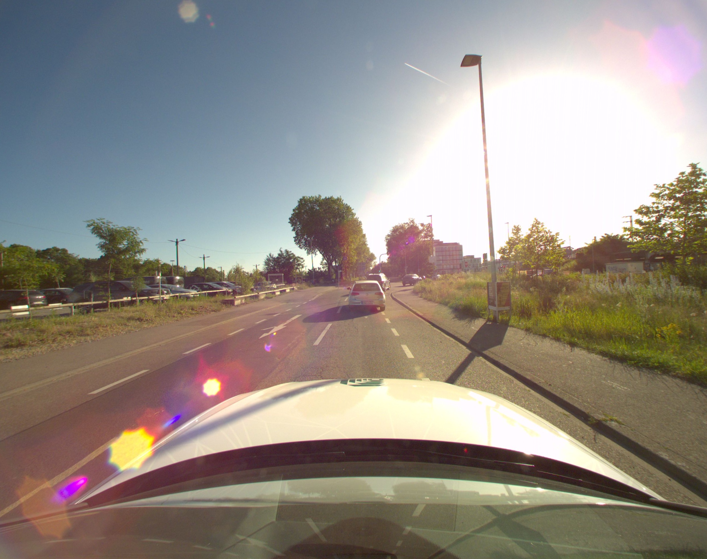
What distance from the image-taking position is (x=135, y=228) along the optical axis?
41.3 feet

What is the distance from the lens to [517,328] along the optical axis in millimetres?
7010

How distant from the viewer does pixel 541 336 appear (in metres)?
5.97

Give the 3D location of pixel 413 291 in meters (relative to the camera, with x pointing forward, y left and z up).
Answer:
(23.40, -4.85, -1.15)

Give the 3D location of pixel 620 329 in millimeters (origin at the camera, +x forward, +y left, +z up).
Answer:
(5667, -5610, -1095)

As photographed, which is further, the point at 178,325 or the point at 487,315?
the point at 178,325

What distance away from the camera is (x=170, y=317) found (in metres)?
11.9

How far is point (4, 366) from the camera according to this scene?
562cm

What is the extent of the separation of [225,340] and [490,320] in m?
8.06

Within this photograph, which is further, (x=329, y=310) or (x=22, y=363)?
(x=329, y=310)

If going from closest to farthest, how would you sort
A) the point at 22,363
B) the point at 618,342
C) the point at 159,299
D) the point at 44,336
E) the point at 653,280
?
the point at 618,342
the point at 22,363
the point at 44,336
the point at 653,280
the point at 159,299

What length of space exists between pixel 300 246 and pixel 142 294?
61.2 metres

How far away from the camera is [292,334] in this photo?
7586 mm

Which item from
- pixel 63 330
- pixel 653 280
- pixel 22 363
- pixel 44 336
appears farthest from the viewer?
pixel 653 280

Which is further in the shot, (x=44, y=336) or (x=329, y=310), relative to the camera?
(x=329, y=310)

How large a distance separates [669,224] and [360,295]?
45.6ft

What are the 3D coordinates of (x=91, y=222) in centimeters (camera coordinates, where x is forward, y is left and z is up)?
(1081, 1092, 223)

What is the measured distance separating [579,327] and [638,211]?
1045cm

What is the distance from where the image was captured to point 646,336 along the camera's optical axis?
5.36 metres

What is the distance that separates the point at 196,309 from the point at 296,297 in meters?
9.39

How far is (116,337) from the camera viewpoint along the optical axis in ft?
26.9

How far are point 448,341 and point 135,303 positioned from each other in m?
14.6

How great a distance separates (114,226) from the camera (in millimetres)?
11180
